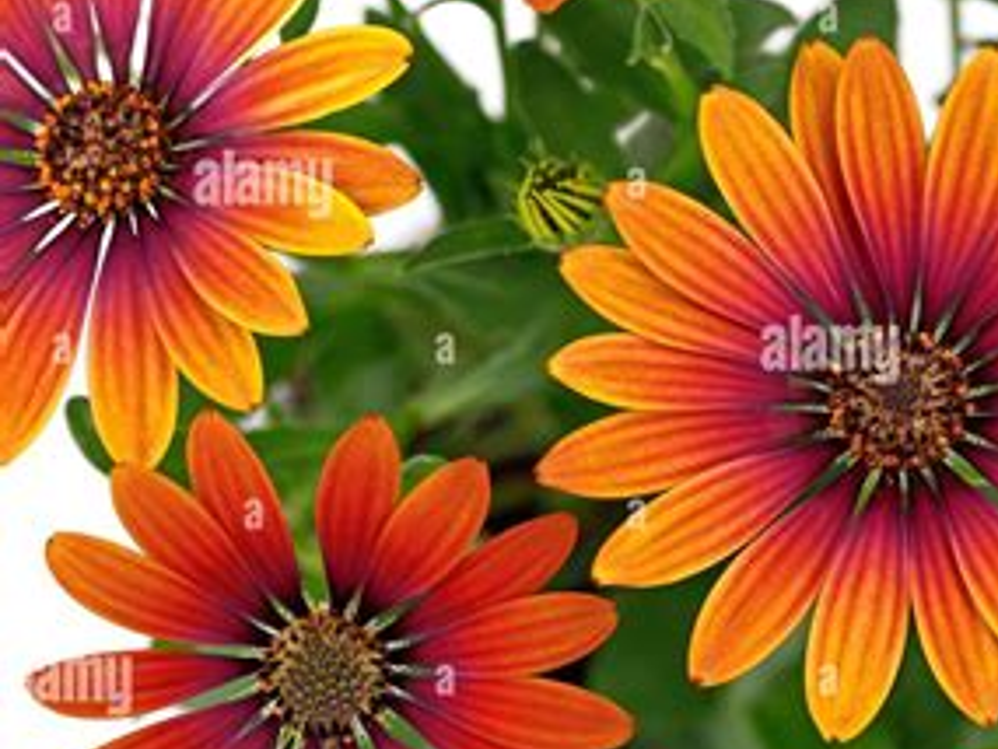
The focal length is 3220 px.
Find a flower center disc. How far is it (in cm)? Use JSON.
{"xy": [103, 152], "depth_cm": 30.5}
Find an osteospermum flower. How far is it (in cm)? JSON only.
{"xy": [898, 386], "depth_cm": 30.9}
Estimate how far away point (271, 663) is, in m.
0.310
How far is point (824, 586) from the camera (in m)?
0.287
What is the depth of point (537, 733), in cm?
29.1
